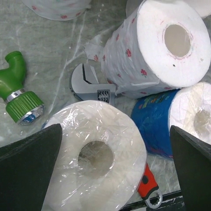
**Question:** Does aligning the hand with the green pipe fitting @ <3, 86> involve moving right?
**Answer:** no

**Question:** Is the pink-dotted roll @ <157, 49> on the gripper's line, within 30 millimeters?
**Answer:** no

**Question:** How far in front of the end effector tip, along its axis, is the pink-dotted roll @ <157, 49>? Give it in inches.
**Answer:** 3.8 inches

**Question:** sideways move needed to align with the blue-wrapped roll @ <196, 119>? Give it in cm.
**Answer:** right by 9.9 centimeters

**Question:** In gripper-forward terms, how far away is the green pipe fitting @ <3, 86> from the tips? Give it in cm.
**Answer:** 7.2 centimeters

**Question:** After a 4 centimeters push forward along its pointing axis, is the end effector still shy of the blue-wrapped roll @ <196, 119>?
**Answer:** yes

